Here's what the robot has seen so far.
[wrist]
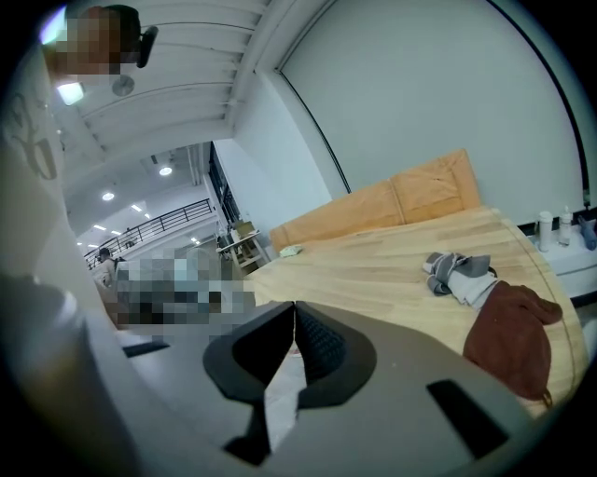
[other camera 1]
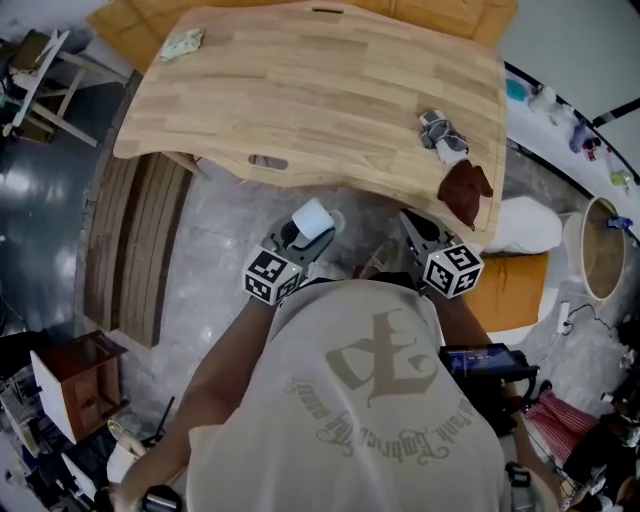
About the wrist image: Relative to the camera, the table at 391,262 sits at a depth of 41 centimeters.
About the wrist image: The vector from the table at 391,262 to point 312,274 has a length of 33 centimeters.
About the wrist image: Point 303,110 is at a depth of 107 centimeters.
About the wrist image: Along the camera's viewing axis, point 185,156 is 418 centimeters out.
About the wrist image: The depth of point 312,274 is 61 centimeters.
